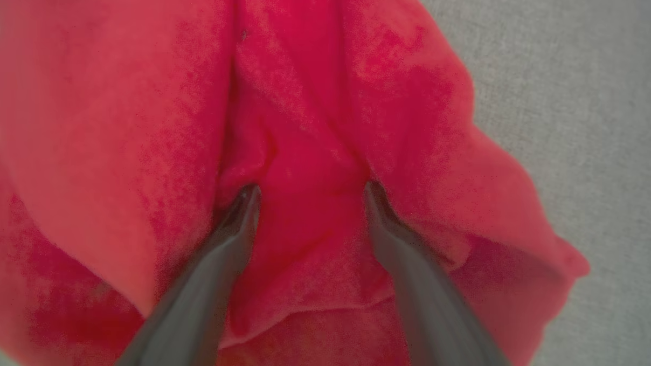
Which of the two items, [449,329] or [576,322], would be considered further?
[576,322]

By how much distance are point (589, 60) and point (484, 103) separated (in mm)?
59

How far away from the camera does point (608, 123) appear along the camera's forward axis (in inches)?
4.57

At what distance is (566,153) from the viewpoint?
116mm

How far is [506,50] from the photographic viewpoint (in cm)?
11.3

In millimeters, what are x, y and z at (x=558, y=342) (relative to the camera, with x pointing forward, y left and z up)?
(122, -111, -76)

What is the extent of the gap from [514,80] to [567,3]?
4.9cm

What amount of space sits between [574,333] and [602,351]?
0.069 ft

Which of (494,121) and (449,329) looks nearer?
(449,329)

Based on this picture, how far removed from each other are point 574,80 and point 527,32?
0.102 feet

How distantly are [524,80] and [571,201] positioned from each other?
2.35 inches

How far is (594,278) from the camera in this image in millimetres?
120

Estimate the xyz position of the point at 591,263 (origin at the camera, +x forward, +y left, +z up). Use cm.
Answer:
(12.0, -12.5, -3.8)

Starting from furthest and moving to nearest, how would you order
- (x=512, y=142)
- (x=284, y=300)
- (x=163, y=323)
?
(x=512, y=142) → (x=284, y=300) → (x=163, y=323)

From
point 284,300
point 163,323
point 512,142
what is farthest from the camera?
point 512,142

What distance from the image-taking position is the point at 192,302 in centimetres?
6.2

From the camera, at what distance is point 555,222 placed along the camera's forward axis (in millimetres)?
117

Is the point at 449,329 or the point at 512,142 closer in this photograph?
the point at 449,329

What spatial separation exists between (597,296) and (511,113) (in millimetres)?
98

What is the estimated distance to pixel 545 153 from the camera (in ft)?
0.38

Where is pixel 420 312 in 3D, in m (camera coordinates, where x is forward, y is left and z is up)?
(0.063, -0.022, -0.030)

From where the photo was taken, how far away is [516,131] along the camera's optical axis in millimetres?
114

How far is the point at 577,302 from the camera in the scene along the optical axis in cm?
12.1
